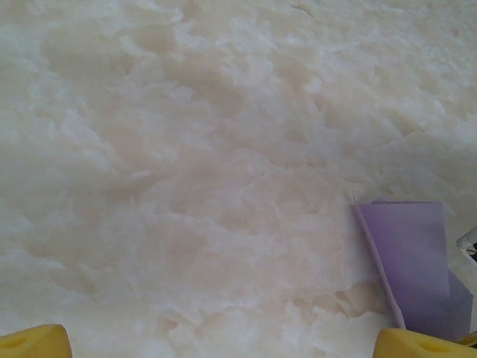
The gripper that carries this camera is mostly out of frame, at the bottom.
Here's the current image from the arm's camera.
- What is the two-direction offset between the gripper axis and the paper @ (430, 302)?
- 170 mm right; 124 mm down
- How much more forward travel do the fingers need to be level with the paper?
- 165 mm
